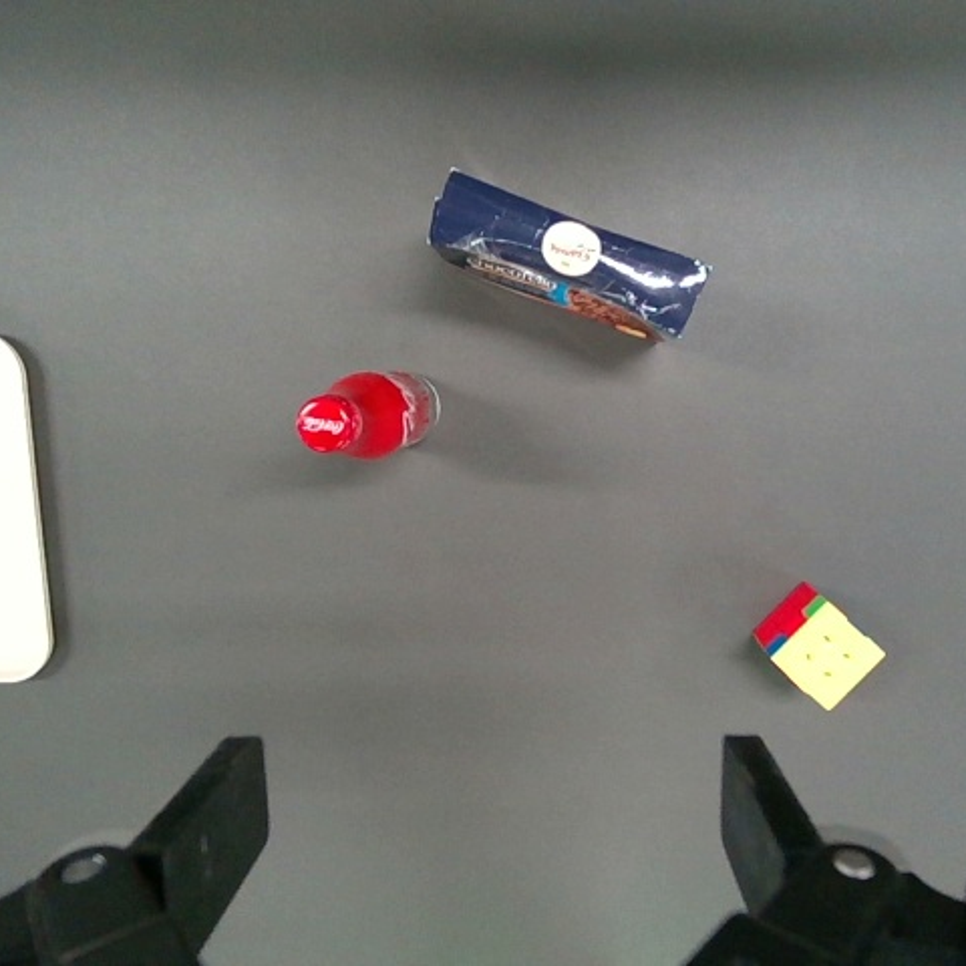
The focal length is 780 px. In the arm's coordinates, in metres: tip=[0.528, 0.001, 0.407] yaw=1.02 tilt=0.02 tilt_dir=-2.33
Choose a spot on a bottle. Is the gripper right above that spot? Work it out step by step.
Bottle: pixel (371, 413)
Where the gripper would land: (536, 485)
Error right in the picture: about -0.084 m
Error up in the picture: about 0.059 m
Picture right, in the arm's axes = (cos(yaw), sin(yaw)) = (cos(1.02), sin(1.02)) = (0.523, 0.852)
Picture up, in the arm's axes = (-sin(yaw), cos(yaw)) = (-0.852, 0.523)
Move = error right * picture right + error up * picture up = -0.084 * (0.523, 0.852) + 0.059 * (-0.852, 0.523) = (-0.094, -0.041) m
New position = tip + move = (0.528, 0.001) + (-0.094, -0.041) = (0.434, -0.040) m
Distance to move = sqrt((-0.094)^2 + (-0.041)^2) = 0.103 m
Lined up (within 0.02 m)? 0.103 >= 0.02, so no
